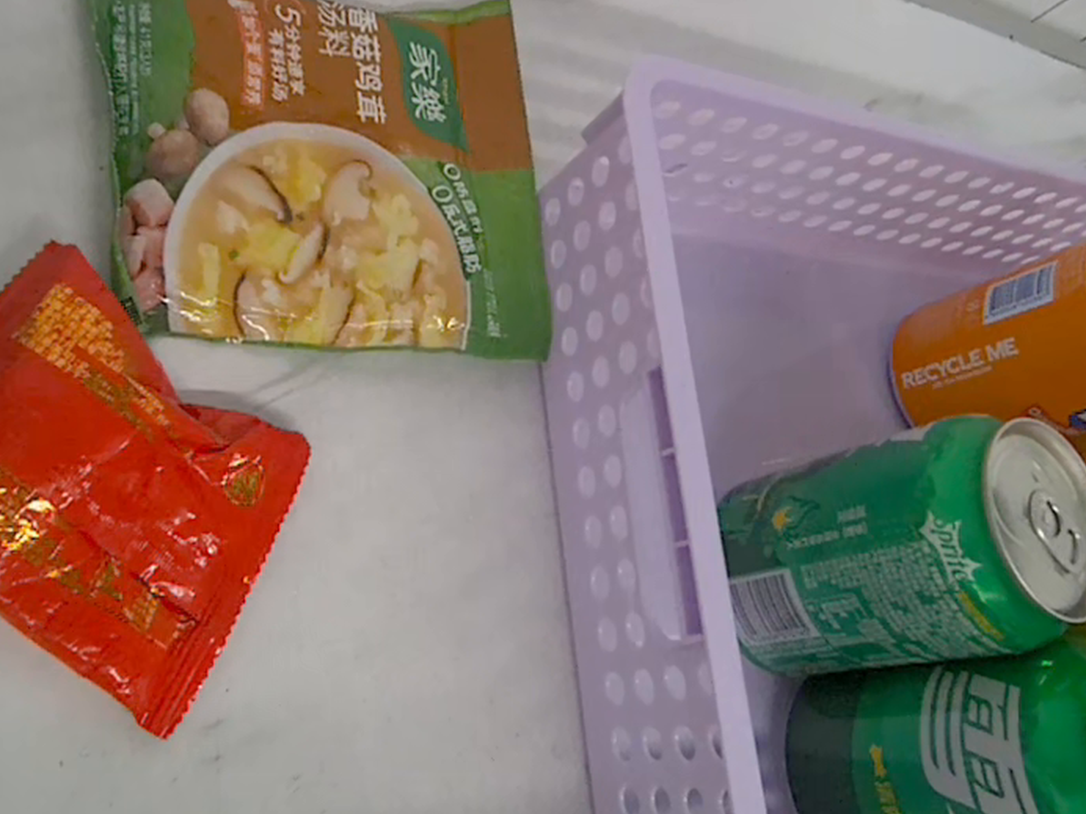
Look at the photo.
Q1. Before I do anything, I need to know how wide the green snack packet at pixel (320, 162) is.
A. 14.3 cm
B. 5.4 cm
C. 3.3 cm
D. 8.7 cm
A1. A

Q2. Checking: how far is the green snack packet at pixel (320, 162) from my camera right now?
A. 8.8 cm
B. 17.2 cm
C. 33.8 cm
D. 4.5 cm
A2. C

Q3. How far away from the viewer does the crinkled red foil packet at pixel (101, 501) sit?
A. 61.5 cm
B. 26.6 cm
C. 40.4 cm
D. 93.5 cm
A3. B

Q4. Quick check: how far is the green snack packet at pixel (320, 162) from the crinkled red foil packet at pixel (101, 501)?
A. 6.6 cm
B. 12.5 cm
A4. B

